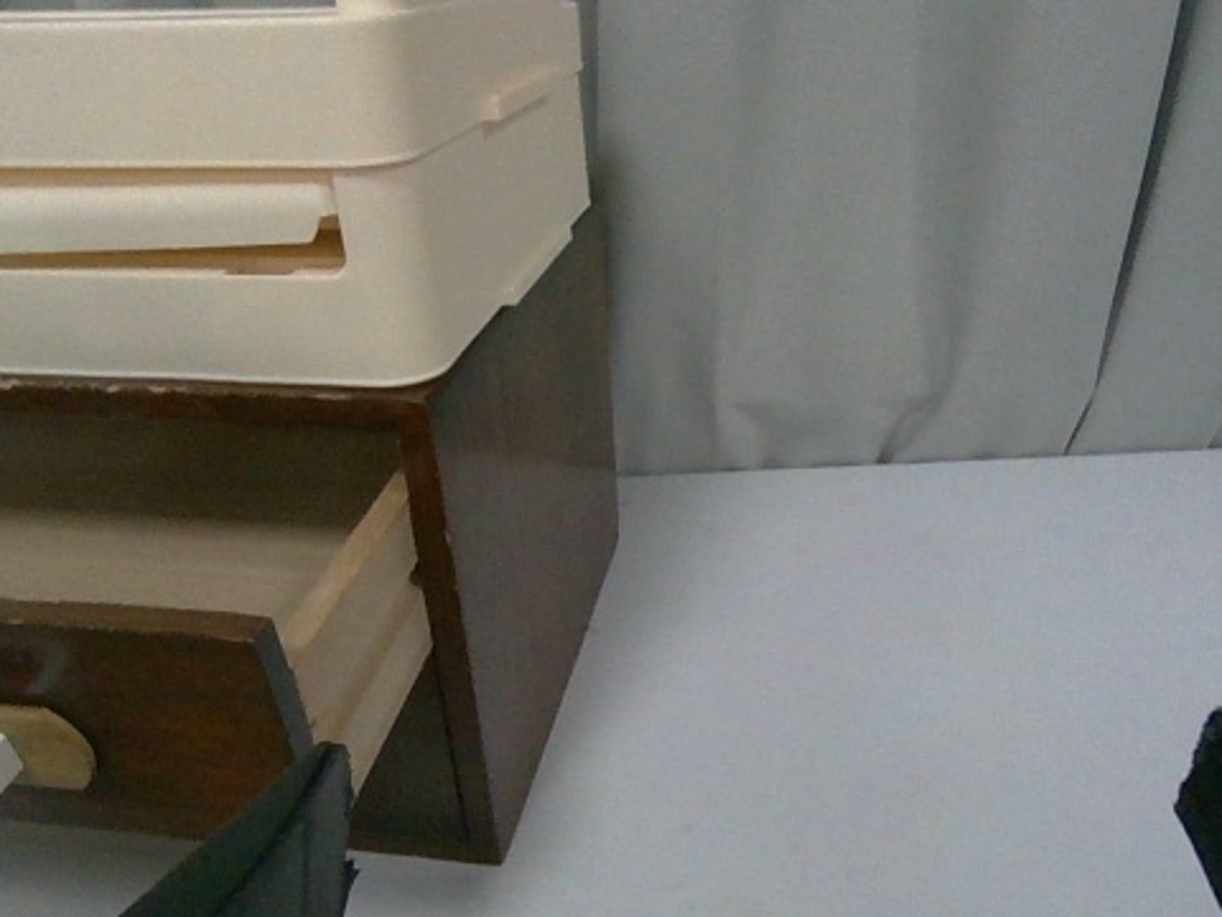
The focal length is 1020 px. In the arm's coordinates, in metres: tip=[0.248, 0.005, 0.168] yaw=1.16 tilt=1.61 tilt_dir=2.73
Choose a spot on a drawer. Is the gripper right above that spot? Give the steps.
Drawer: pixel (113, 676)
Spot straight below the gripper: below the image
Error right in the image ≈ -0.141 m
Error up in the image ≈ 0.122 m
Image right, in the arm's axes = (cos(yaw), sin(yaw)) = (cos(1.16), sin(1.16)) = (0.399, 0.917)
Image up, in the arm's axes = (-sin(yaw), cos(yaw)) = (-0.917, 0.399)
Move = error right × image right + error up × image up = -0.141 × (0.399, 0.917) + 0.122 × (-0.917, 0.399) = (-0.168, -0.081) m
Goal = tip + move = (0.248, 0.005) + (-0.168, -0.081) = (0.080, -0.076) m
Distance to move = √((-0.168)² + (-0.081)²) = 0.187 m
Lined up (within 0.02 m)? 0.187 ≥ 0.02, so no
